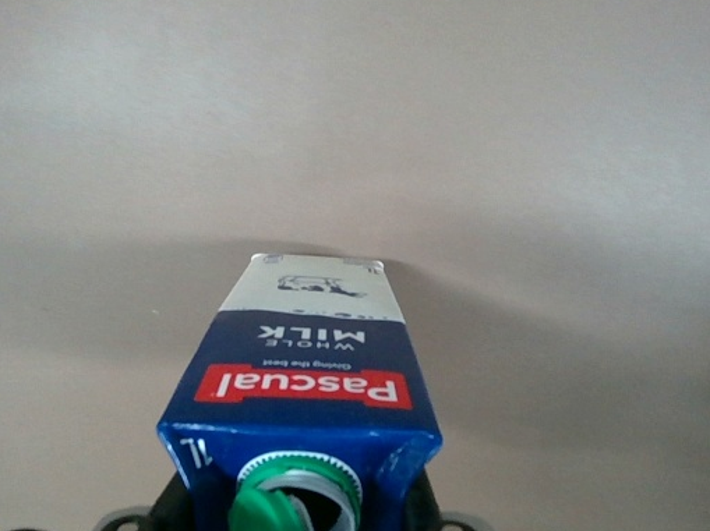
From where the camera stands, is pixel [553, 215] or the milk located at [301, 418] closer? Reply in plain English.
In this photo, of pixel [553, 215] and the milk located at [301, 418], the one closer to the camera is the milk located at [301, 418].
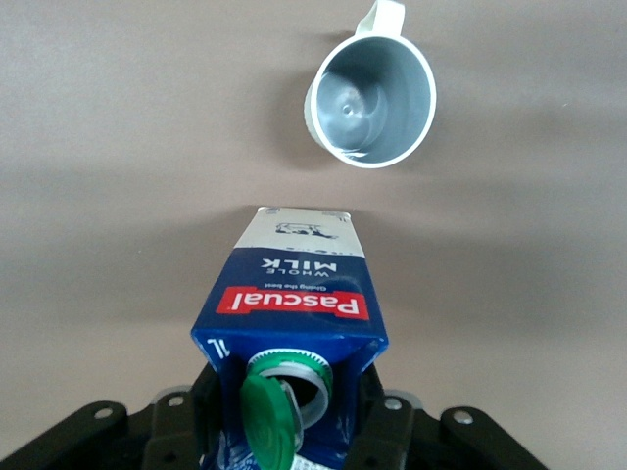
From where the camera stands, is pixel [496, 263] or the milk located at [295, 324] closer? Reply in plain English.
In this photo, of pixel [496, 263] and the milk located at [295, 324], the one closer to the camera is the milk located at [295, 324].
